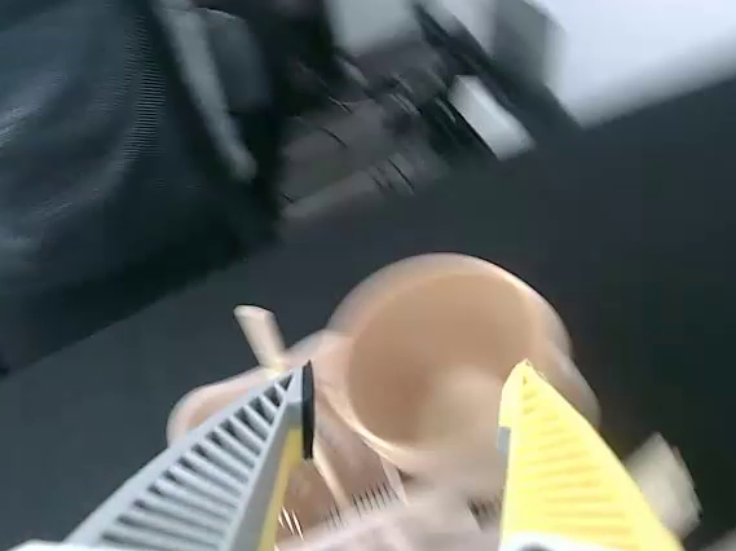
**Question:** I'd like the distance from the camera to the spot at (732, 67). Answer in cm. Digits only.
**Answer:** 46.9

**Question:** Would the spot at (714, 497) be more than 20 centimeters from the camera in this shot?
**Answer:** Yes

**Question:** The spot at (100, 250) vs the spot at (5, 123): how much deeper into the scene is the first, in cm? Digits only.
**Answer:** 12.0

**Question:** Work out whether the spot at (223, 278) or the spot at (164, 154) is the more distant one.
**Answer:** spot at (164, 154)

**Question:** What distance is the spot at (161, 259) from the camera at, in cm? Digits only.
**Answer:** 71.6

